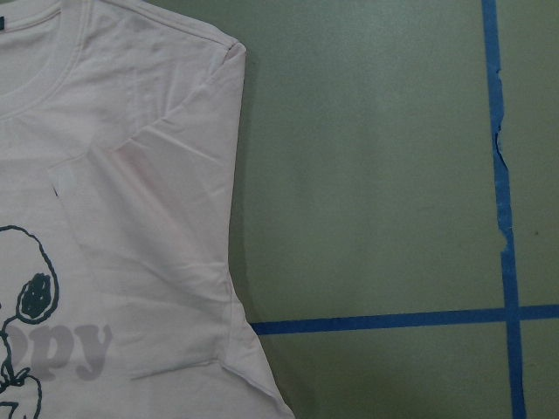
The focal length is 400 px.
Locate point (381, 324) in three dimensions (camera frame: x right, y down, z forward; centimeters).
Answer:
(7.5, 8.6, 30.0)

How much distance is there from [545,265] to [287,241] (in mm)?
187

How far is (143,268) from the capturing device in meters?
0.311

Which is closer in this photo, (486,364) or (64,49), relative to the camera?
(486,364)

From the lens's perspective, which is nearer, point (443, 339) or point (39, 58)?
point (443, 339)

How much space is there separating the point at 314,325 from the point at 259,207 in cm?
9.8

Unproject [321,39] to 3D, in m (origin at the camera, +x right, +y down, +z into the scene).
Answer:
(0.031, -0.127, 0.305)

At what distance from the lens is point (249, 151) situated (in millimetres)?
309

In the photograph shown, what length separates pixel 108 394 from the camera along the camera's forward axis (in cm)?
31.2

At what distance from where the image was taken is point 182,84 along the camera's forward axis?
311mm

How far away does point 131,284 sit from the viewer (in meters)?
0.311

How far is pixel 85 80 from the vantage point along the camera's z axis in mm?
318

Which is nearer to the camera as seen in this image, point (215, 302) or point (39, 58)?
point (215, 302)

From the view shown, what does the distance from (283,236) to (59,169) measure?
0.184m

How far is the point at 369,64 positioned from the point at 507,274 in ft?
0.605

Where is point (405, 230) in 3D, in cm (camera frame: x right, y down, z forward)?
(9.3, 1.6, 29.9)

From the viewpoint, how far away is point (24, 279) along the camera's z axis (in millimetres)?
320

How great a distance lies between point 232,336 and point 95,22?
0.871 feet

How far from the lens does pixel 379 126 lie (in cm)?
30.1

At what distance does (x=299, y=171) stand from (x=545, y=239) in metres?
0.185

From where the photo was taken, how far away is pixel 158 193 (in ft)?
1.021
